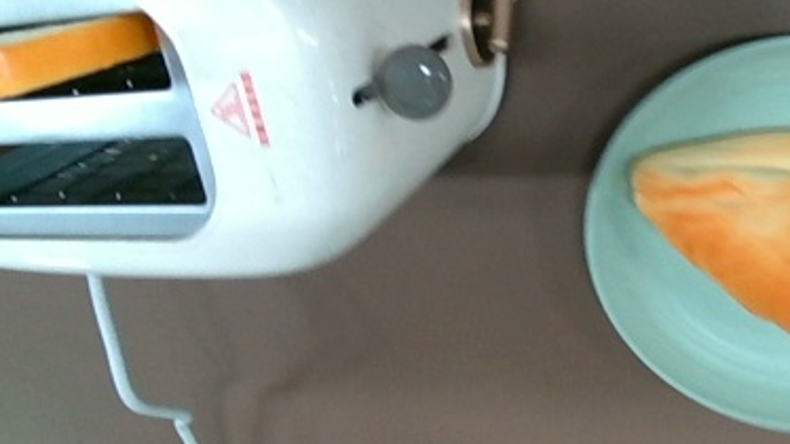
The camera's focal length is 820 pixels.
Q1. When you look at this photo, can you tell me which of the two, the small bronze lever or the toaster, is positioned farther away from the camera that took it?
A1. small bronze lever

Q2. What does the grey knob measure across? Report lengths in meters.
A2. 0.023

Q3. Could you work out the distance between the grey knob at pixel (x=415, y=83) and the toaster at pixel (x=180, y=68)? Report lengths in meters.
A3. 0.075

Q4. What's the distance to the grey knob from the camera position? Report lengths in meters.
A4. 0.251

